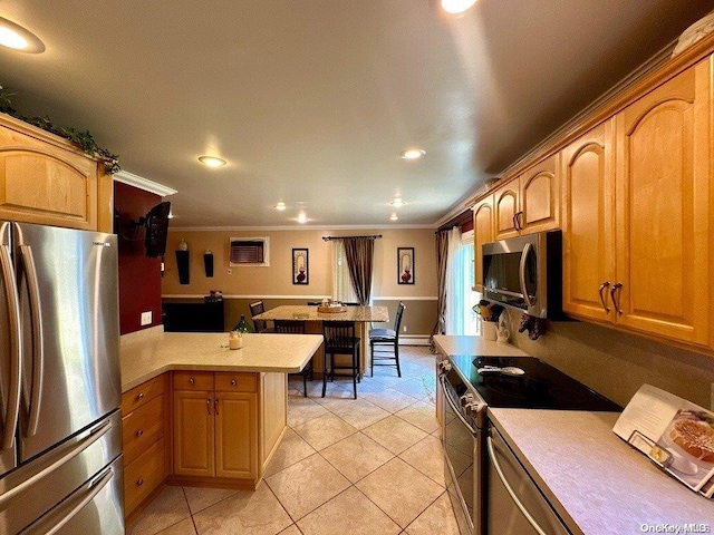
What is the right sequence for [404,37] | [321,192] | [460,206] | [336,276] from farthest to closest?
[336,276], [460,206], [321,192], [404,37]

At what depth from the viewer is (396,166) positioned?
2.46 metres

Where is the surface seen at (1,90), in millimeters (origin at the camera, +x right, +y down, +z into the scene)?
(-1640, -816, 1323)

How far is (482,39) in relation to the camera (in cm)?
105

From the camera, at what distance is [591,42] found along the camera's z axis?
1.08 m

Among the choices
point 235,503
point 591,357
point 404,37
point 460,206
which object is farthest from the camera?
point 460,206

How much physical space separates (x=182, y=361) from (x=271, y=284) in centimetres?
436

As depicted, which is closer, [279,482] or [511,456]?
[511,456]

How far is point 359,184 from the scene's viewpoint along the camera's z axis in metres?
3.03

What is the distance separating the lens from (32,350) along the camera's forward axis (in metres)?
1.12

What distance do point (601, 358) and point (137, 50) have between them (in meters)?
2.51

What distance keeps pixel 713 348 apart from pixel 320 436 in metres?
2.69

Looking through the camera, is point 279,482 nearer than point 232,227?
Yes

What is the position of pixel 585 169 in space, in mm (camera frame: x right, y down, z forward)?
(972, -416, 1222)

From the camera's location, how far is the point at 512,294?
67.4 inches

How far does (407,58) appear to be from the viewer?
115cm

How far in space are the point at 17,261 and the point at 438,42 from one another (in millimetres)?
1788

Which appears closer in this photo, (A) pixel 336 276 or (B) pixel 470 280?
(B) pixel 470 280

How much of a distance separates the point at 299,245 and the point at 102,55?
5.13 m

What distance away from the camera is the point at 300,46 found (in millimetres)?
1088

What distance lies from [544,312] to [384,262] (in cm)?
468

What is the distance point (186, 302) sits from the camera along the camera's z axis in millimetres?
6461

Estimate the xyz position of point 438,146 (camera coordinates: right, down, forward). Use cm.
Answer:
(58, -86, 204)
